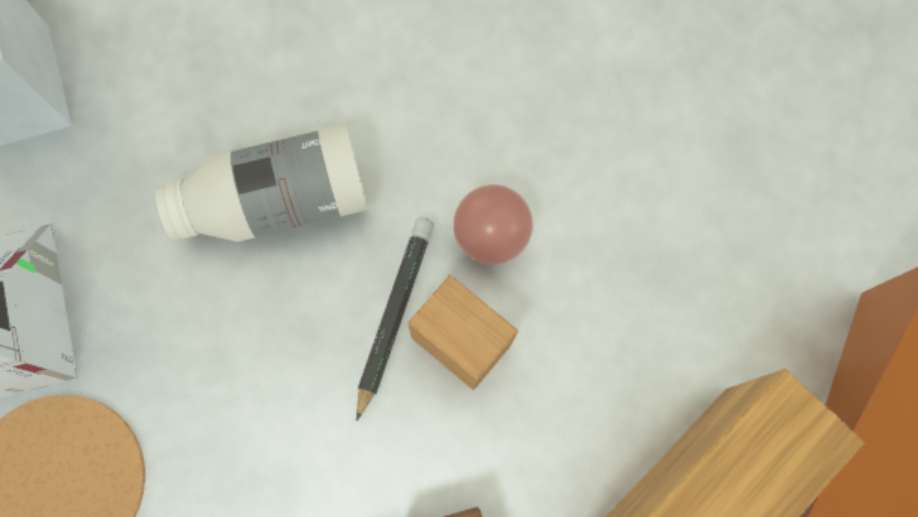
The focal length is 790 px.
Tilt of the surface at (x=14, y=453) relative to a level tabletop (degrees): 0
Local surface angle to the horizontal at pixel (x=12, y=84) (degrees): 90
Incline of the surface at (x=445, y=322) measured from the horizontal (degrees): 0
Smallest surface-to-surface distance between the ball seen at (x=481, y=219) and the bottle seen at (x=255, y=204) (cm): 4.7
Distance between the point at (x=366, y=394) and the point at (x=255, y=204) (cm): 11.3
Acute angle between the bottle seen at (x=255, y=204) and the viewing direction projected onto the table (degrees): 72
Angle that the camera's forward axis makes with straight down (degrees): 16
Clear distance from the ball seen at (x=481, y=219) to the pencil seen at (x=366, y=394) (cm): 1.4
